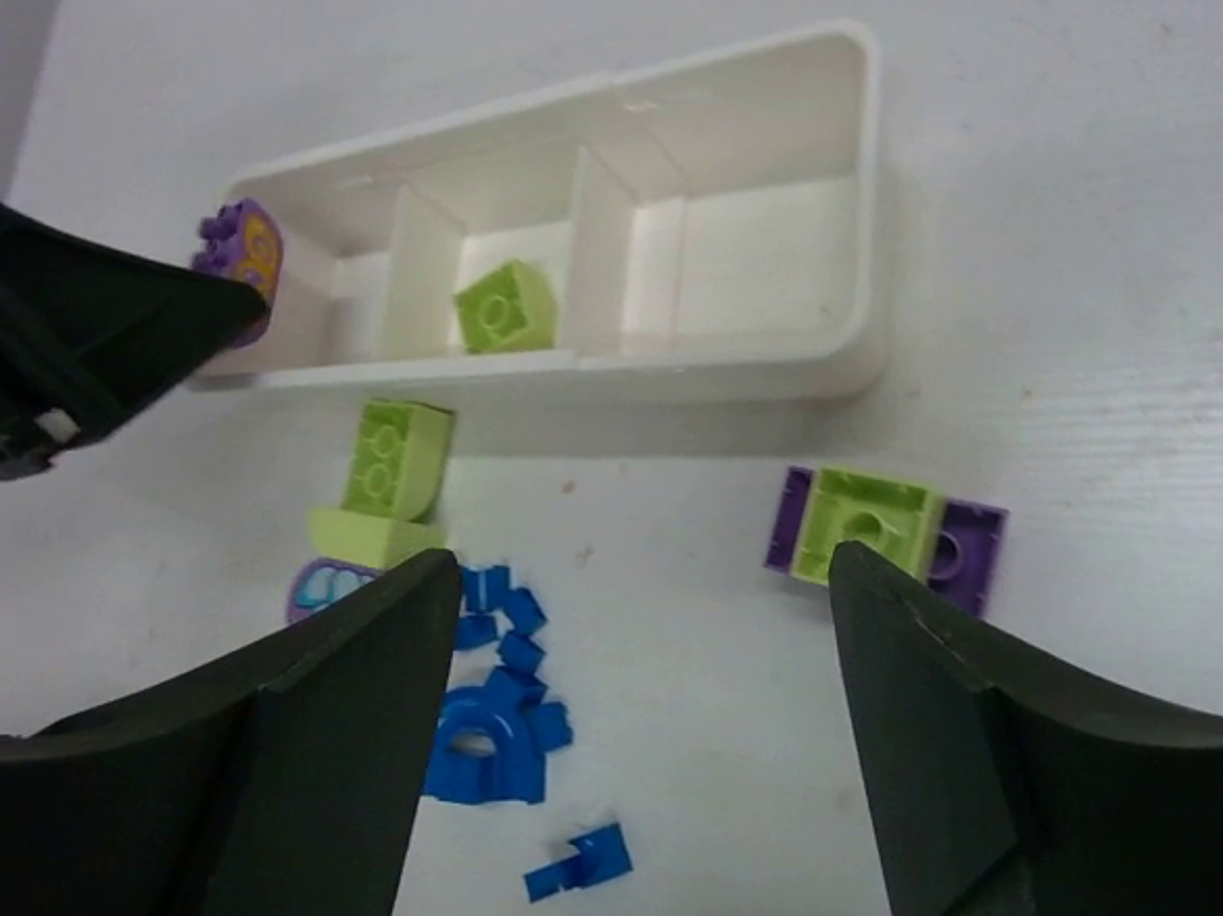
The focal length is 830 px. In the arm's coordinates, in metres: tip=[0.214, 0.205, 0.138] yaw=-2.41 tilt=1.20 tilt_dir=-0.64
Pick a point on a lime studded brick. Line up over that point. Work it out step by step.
Lime studded brick: at (397, 458)
Going straight down, the gripper lands at: (844, 613)
Gap right in the picture ≈ -0.171 m
Gap up in the picture ≈ 0.069 m
Picture right, in the arm's axes = (cos(yaw), sin(yaw)) = (cos(-2.41), sin(-2.41)) = (-0.744, -0.668)
Picture up, in the arm's axes = (-sin(yaw), cos(yaw)) = (0.668, -0.744)
Move = gap right × picture right + gap up × picture up = -0.171 × (-0.744, -0.668) + 0.069 × (0.668, -0.744) = (0.173, 0.063) m
Target = tip + move = (0.214, 0.205) + (0.173, 0.063) = (0.387, 0.268) m
Length of the move = √(0.173² + 0.063²) = 0.184 m
Lined up before the move (within 0.02 m)? 0.184 ≥ 0.02, so no
